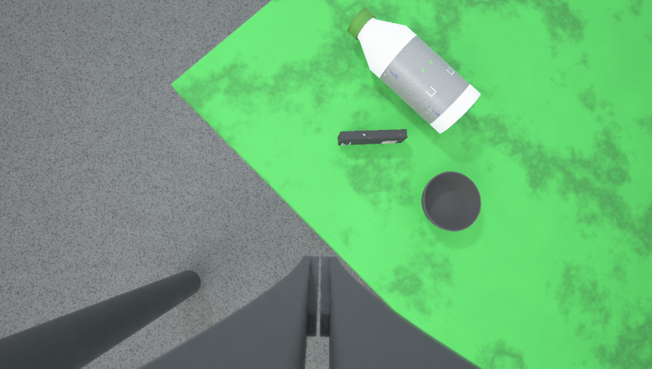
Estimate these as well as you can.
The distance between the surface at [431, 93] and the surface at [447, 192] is 11.1 cm.
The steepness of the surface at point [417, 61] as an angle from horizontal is 12°.
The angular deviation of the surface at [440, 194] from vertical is 90°.
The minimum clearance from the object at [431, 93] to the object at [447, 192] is 4.2 cm.
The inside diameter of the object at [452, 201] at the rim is 6.0 cm.
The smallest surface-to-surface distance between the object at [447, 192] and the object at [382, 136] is 4.9 cm.
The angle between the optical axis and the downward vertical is 10°.
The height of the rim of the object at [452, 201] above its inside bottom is 2.3 cm.
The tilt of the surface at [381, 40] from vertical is 52°.
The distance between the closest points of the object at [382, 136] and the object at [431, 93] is 2.3 cm.
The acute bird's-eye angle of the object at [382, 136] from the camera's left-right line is 4°.
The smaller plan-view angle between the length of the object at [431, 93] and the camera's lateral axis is 43°.
